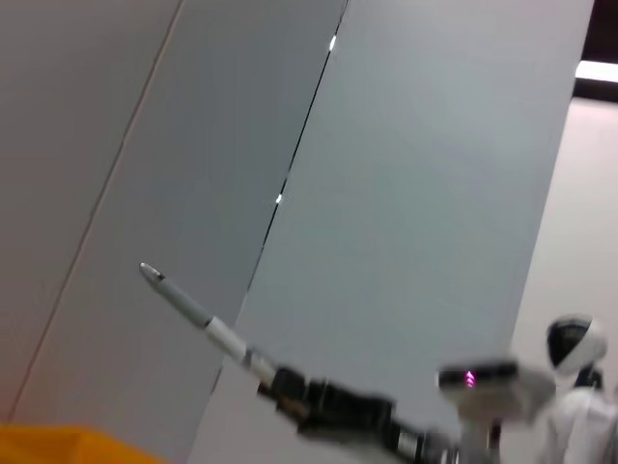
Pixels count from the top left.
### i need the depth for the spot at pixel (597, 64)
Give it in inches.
104.0 inches

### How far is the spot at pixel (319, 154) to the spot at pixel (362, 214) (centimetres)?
13.0 centimetres

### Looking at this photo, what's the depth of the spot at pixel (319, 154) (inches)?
38.2 inches

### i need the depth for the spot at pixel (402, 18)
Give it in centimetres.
100.4 centimetres

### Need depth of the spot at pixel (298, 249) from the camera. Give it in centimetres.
93.3 centimetres

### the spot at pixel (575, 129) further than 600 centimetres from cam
No

